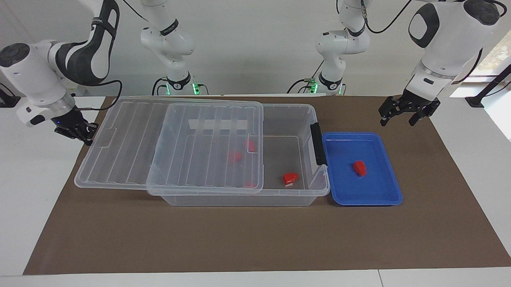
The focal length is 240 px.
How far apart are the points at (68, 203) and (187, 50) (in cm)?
77.6
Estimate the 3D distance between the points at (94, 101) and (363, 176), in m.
1.289
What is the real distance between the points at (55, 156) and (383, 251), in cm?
130.8
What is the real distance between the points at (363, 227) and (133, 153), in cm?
83.0
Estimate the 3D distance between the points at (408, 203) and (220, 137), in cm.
75.0
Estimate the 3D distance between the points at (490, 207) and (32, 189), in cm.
174.1
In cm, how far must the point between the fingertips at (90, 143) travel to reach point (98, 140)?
5.6
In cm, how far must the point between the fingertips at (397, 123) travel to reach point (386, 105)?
10.4
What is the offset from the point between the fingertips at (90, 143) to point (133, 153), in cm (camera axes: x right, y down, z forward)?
17.1, 3.4, -3.9
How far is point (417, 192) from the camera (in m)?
0.957
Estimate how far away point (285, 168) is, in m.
1.008
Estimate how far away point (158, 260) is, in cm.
79.7
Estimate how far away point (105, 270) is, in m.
0.777
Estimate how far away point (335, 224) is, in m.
0.878
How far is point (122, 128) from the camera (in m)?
0.874
